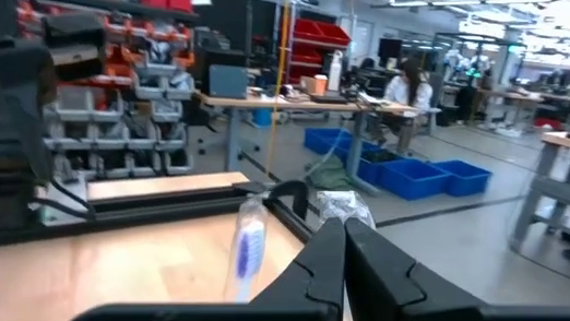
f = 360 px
Query: What's the distance from my viewpoint to the wrapped toothbrush at pixel [246, 256], in feet? Return JSON.
Result: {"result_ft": 0.6}
Query: Along the viewing direction, how far away is point [375, 240], in feet? Return JSON.
Result: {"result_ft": 0.3}
Query: I need to know which of point [436, 222] and point [378, 131] is farther from the camera. Return JSON.
Result: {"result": "point [378, 131]"}
Query: What's the range from the camera to point [481, 181], in feet? Return JSON.
Result: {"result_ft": 10.3}
Query: What's the range from the camera to point [440, 293], in feet? Return JSON.
Result: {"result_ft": 0.2}
Query: How far off is point [378, 131] from the wrapped toothbrush at pixel [246, 256], in feet? Return JSON.
Result: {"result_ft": 11.5}
Query: Checking: how far is point [436, 222] from point [551, 169], in feet? Return JSON.
Result: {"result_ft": 2.7}
